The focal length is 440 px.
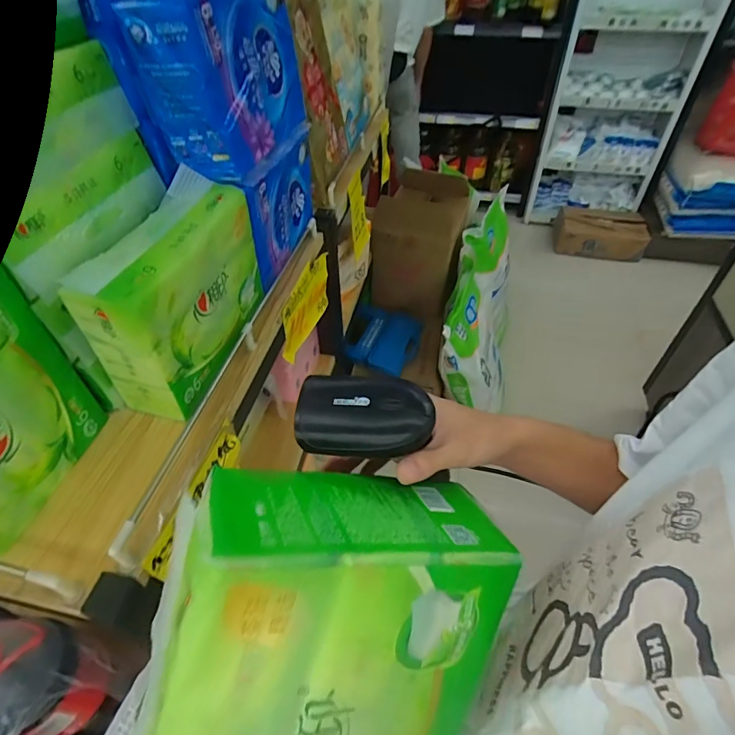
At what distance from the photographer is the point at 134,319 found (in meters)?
0.48

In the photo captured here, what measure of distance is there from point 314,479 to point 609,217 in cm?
241.2

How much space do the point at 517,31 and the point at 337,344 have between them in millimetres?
2061

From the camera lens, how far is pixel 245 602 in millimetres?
229

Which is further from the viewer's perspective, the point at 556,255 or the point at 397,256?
the point at 556,255

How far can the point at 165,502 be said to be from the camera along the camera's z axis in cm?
52.8

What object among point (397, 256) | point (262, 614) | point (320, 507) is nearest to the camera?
point (262, 614)

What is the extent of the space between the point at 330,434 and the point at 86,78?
514mm

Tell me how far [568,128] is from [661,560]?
262.4 centimetres

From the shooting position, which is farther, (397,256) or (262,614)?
(397,256)

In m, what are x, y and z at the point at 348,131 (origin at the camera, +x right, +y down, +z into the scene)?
(-0.046, -0.583, 1.094)

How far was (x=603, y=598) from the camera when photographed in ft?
0.88

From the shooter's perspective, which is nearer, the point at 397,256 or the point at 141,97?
the point at 141,97

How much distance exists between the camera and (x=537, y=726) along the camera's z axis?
279 millimetres

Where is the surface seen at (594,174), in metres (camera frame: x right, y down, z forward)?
(1.153, -0.981, 2.252)

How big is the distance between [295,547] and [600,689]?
7.23 inches

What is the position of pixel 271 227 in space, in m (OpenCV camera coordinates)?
(-0.155, -0.228, 0.720)

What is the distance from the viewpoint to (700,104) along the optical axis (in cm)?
199.9

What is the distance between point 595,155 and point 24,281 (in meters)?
2.46

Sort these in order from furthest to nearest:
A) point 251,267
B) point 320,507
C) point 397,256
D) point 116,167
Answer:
point 397,256 → point 251,267 → point 116,167 → point 320,507

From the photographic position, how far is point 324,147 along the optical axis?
0.94m

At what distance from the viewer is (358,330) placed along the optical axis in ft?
4.78

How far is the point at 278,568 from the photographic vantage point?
0.747ft
